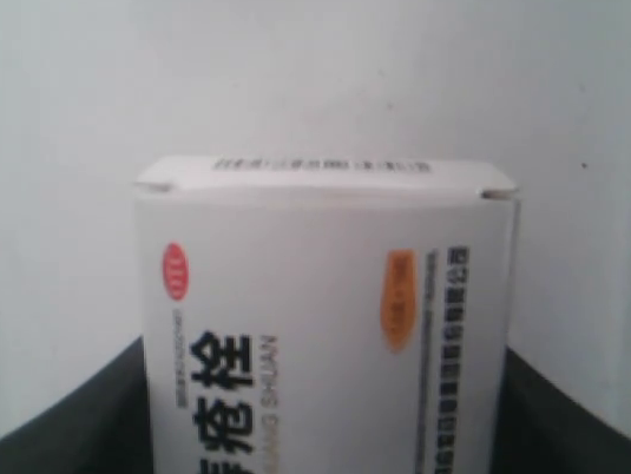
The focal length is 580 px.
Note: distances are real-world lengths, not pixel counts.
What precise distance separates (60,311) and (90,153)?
0.041m

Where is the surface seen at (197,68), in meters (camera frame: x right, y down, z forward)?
(-0.028, -0.039, 0.135)

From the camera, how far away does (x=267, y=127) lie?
13.6 centimetres

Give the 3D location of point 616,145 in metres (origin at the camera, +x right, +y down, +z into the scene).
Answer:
(0.069, -0.021, 0.133)

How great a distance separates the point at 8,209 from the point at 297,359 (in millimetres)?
97

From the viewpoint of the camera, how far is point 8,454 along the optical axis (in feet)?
0.235

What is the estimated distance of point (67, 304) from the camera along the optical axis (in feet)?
0.484

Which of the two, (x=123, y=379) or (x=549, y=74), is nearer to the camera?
(x=123, y=379)

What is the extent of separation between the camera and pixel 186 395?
8.8 centimetres

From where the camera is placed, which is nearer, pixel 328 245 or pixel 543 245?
pixel 328 245

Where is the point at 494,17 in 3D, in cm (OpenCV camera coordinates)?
(4.0, -4.9, 12.9)

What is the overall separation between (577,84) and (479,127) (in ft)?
0.077

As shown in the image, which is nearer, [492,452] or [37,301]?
[492,452]

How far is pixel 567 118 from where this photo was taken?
133 millimetres

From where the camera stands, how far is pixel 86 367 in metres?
0.151

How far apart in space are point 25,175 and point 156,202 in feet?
0.262

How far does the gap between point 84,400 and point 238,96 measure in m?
0.077

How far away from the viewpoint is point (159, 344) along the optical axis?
3.40 inches

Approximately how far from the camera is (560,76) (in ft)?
0.429

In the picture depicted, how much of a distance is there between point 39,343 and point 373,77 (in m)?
0.106

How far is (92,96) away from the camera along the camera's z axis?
0.449ft
